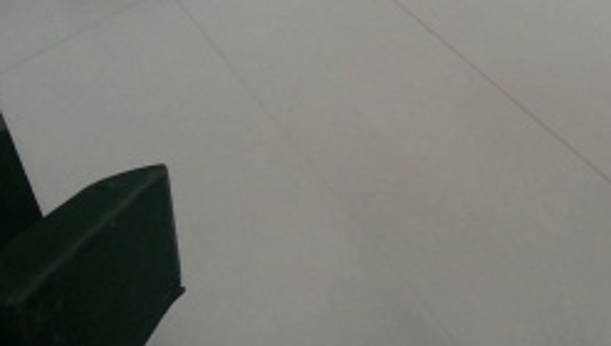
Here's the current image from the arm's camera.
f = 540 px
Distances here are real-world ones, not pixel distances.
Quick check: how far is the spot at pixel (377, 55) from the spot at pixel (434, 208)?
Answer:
Close to 9.1 centimetres.
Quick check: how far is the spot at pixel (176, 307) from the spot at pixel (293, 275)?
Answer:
Close to 4.7 centimetres.
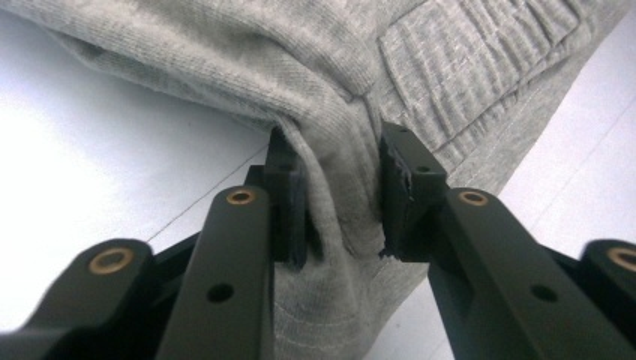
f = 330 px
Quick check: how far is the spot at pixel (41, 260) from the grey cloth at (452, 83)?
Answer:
Close to 13.9 centimetres.
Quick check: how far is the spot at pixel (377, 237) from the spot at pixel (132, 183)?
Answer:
Close to 7.8 centimetres.
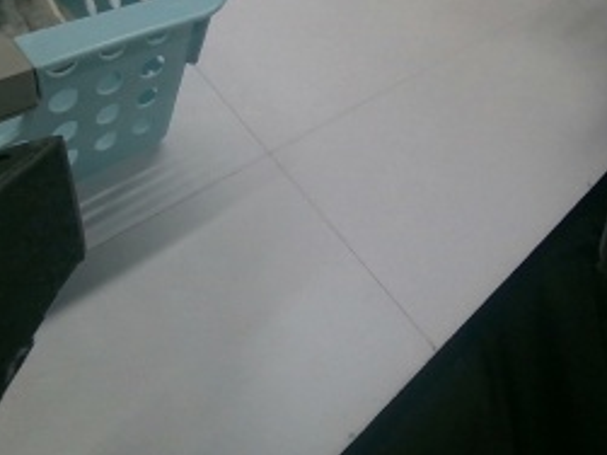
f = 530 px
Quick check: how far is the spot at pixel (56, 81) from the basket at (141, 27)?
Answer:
Close to 2.8 centimetres.
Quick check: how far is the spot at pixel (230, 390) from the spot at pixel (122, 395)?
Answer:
Close to 3.5 centimetres.
